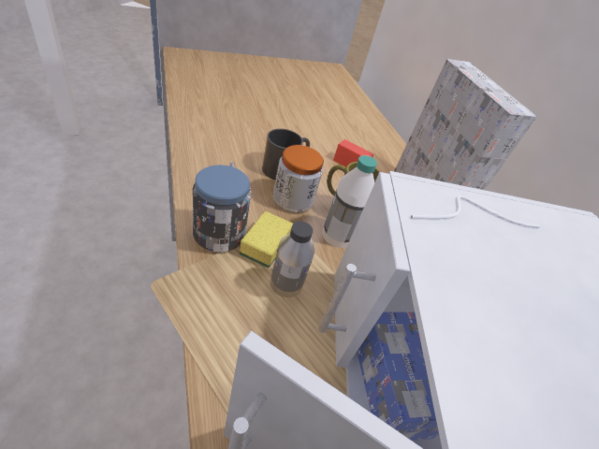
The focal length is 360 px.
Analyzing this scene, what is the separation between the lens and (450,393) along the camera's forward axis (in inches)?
10.61

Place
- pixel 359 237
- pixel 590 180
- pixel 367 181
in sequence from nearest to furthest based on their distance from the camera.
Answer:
pixel 359 237 < pixel 367 181 < pixel 590 180

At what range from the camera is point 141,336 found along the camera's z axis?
1.402 meters

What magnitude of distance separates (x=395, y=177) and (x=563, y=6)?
0.571m

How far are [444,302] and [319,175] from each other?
1.251 feet

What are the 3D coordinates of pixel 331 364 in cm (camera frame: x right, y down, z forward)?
(4.5, 19.4, 50.3)

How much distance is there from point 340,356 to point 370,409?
2.83 inches

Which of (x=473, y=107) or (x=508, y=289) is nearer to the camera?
(x=508, y=289)

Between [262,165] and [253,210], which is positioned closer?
[253,210]

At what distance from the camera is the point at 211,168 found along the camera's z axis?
56.0 cm

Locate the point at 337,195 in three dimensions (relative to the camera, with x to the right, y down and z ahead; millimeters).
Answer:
(64, -50, 610)

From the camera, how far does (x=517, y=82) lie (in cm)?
79.3

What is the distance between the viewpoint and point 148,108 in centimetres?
253.6

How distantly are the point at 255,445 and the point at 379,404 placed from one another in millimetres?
155

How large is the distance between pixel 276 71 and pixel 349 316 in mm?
938

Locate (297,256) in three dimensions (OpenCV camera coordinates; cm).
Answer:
(-0.3, 4.5, 50.3)

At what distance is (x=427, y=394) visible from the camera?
0.411m

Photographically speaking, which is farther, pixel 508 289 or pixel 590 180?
pixel 590 180

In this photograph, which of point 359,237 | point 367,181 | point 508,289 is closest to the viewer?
point 508,289

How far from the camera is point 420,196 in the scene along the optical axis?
1.449ft

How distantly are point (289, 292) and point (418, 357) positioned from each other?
205 millimetres

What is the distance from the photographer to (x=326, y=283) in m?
0.600

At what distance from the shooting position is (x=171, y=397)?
1.272 meters
